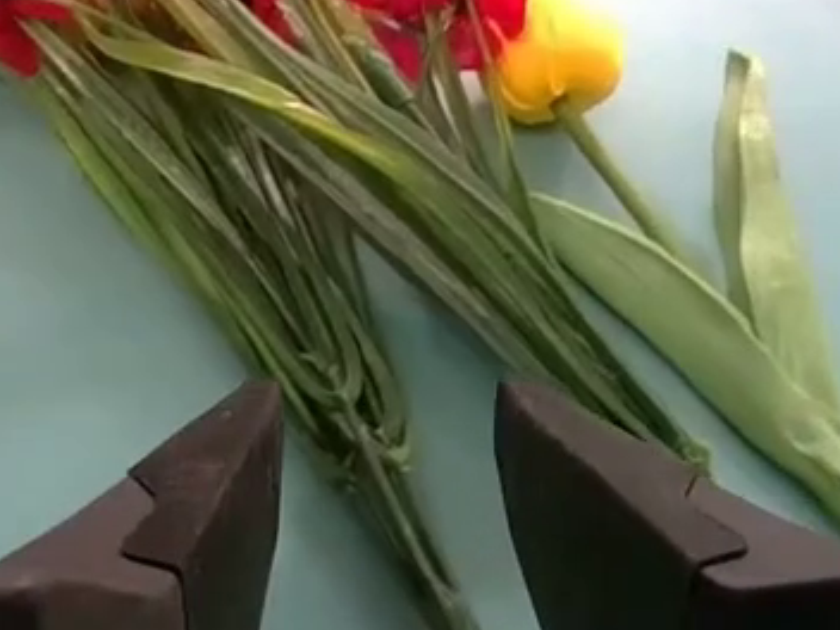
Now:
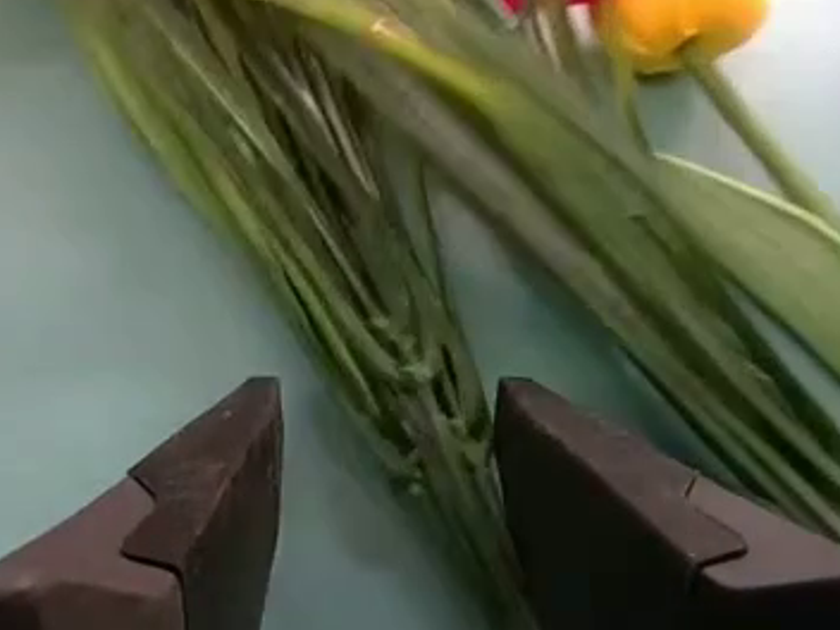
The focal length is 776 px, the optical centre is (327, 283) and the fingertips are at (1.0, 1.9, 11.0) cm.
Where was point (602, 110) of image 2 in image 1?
[488, 160]
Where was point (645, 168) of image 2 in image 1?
[513, 214]
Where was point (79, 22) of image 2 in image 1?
[43, 107]
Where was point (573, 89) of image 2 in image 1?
[461, 147]
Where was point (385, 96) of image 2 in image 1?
[304, 162]
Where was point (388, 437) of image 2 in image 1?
[324, 447]
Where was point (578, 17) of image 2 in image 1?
[468, 80]
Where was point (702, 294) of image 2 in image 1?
[559, 313]
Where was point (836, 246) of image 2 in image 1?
[673, 268]
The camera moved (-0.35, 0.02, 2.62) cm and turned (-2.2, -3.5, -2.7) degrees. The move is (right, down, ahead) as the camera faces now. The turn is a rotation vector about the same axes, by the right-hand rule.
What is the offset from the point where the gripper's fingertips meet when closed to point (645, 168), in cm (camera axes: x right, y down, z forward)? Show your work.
Match in image 1: (513, 214)
Lens distortion: small
Corrected for the turn = (513, 214) rotated by (2.2, 3.5, 2.7) degrees = (569, 193)
Parallax in x = 569 - 645 = -76 px
Pixels from centre = 569 - 327 = 242 px
Depth = (focal length * move right - pixels from centre * move ahead) / parallax = (776 * (-0.35) - 242 * 2.62) / (-76) = (-271.6 - 634.04) / (-76) = -905.64 / (-76) = 11.9 cm
Right of the camera = (x - centre x) * depth / focal length = (645 - 327) * 11.9 / 776 = 4.9 cm
Down from the camera = (y - centre y) * depth / focal length = (168 - 283) * 11.9 / 776 = -1.8 cm
From the fingertips = (right, down, depth) - fingertips = (4.9, -1.8, 11.9) - (1.0, 1.9, 11.0) = (3.9, -3.7, 0.9) cm
Between the fingers? no
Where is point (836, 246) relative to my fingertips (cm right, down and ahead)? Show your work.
Match in image 1: (673, 268)
Lens distortion: small
Corrected for the turn = (673, 268) rotated by (2.2, 3.5, 2.7) degrees = (733, 255)
Parallax in x = 733 - 836 = -103 px
Pixels from centre = 733 - 327 = 406 px
Depth = (focal length * move right - pixels from centre * move ahead) / parallax = (776 * (-0.35) - 406 * 2.62) / (-103) = (-271.6 - 1063.72) / (-103) = -1335.32 / (-103) = 13.0 cm
Right of the camera = (x - centre x) * depth / focal length = (836 - 327) * 13.0 / 776 = 8.5 cm
Down from the camera = (y - centre y) * depth / focal length = (246 - 283) * 13.0 / 776 = -0.6 cm
From the fingertips = (right, down, depth) - fingertips = (8.5, -0.6, 13.0) - (1.0, 1.9, 11.0) = (7.5, -2.5, 2.0) cm
Between the fingers? no
